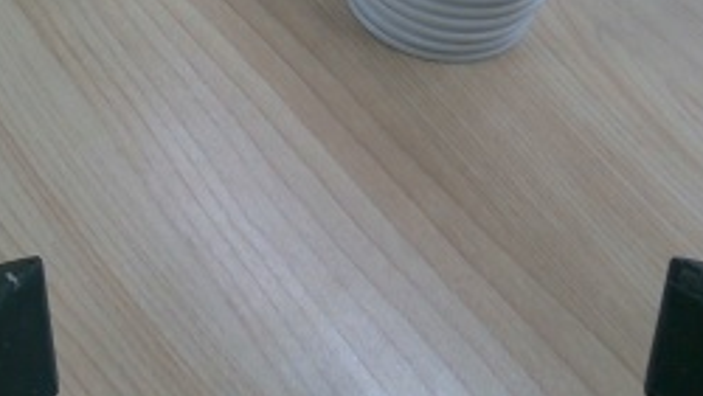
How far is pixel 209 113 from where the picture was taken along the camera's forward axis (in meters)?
0.198

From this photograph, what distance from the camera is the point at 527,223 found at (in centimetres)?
19.3

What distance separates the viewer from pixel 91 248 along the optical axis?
0.546ft

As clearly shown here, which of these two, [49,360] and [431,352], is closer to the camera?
[49,360]

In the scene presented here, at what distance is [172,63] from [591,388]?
0.164 meters

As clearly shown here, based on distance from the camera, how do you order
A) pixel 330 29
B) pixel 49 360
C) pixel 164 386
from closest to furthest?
pixel 49 360, pixel 164 386, pixel 330 29

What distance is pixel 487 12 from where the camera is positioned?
0.685ft

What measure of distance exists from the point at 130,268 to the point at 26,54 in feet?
0.301

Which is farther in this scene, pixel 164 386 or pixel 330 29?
pixel 330 29

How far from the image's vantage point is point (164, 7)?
22.2 cm

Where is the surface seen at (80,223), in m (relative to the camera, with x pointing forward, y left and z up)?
(0.170, 0.079, -0.007)

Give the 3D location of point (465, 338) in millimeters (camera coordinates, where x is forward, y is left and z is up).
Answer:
(169, -31, -39)

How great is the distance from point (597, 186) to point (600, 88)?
1.73 inches

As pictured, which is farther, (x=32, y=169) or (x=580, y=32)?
(x=580, y=32)

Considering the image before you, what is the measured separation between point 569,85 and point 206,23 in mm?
131

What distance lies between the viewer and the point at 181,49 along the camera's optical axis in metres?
0.212

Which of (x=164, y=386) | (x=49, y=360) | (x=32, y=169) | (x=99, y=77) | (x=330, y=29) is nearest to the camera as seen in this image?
(x=49, y=360)

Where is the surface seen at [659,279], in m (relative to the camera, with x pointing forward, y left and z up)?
(0.188, -0.091, -0.025)

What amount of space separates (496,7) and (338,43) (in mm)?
54

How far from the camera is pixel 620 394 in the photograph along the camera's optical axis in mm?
166

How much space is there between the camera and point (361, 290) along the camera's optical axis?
0.172 metres

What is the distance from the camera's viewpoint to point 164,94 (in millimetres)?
200

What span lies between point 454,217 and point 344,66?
0.068 metres
